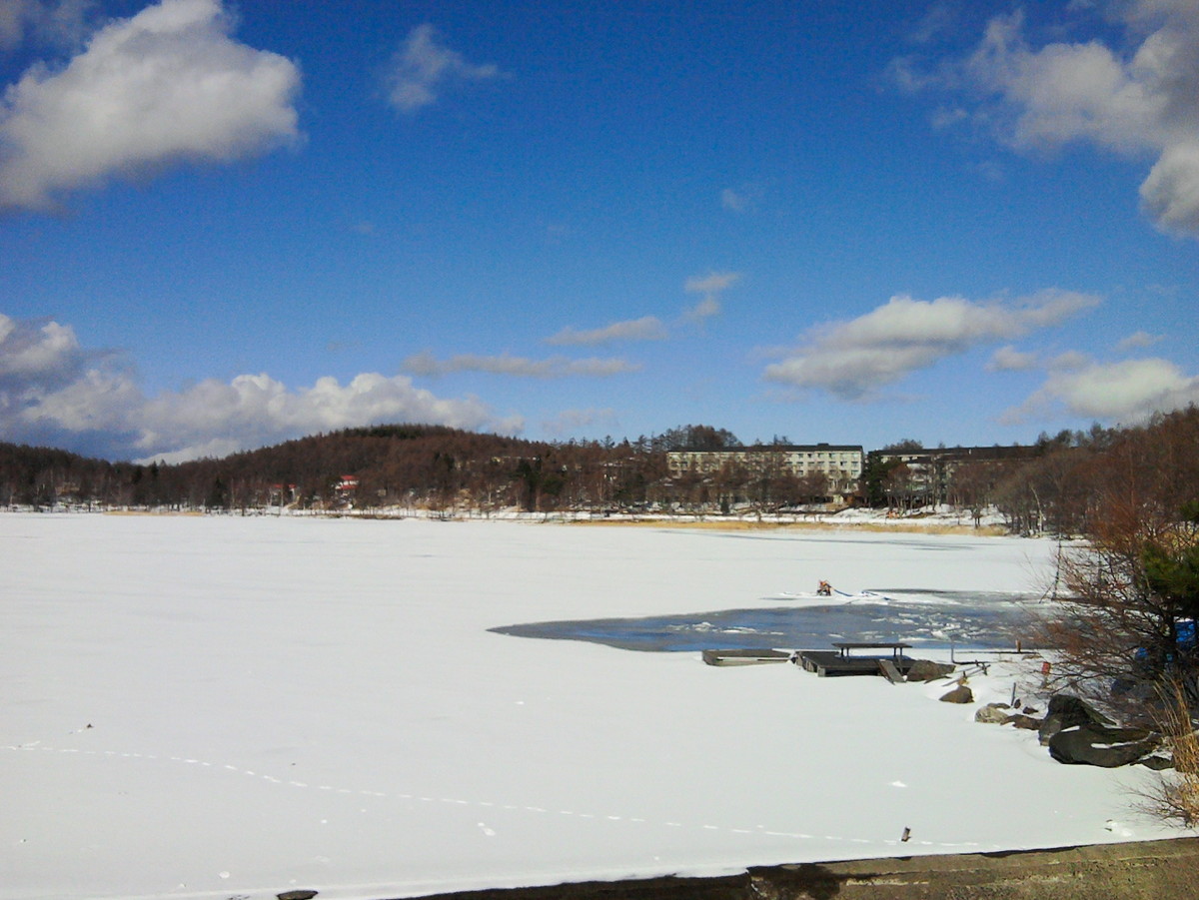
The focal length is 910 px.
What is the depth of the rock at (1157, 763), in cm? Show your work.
Edge pixels: (1136, 764), (1173, 764)
Actual size ≈ 32.2 cm
Size in pixels = 1173 - 1136 = 37 px
Depth = focal length · actual size / size in pixels = 910 · 32.2 / 37 = 791.9 cm
